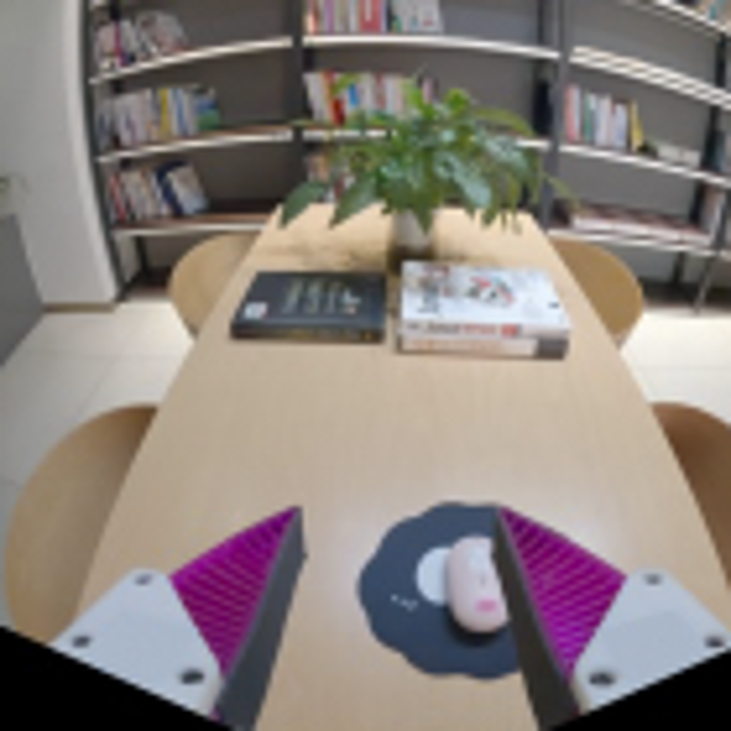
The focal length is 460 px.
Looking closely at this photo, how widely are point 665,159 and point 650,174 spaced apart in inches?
11.42

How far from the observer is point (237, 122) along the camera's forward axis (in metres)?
2.005

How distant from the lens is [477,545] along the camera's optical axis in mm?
401

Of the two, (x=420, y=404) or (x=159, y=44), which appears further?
(x=159, y=44)

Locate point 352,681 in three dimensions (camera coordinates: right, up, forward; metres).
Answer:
(-0.016, -0.279, 0.330)

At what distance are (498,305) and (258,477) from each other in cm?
45.0

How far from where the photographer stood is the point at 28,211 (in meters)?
1.914

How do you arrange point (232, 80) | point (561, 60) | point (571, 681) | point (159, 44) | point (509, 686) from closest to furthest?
1. point (571, 681)
2. point (509, 686)
3. point (561, 60)
4. point (159, 44)
5. point (232, 80)

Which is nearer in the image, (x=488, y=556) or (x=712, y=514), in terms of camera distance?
(x=488, y=556)

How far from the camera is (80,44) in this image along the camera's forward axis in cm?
143.2

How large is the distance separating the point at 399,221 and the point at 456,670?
2.397ft

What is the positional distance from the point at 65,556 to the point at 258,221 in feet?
6.013

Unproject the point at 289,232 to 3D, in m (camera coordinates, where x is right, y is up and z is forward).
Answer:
(-0.188, 0.322, 1.073)

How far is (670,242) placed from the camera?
1940 millimetres

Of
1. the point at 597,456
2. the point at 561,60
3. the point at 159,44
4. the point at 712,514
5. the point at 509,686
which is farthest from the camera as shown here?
the point at 159,44

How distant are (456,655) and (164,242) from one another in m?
2.684

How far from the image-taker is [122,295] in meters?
2.354

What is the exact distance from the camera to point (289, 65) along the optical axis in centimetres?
180.9

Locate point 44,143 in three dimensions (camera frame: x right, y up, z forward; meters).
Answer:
(-1.675, 1.088, 1.672)

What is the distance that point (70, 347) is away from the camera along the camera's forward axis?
6.810 ft

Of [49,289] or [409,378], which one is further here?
[49,289]

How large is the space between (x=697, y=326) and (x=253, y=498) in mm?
2627

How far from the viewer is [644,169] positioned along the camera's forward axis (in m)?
2.015
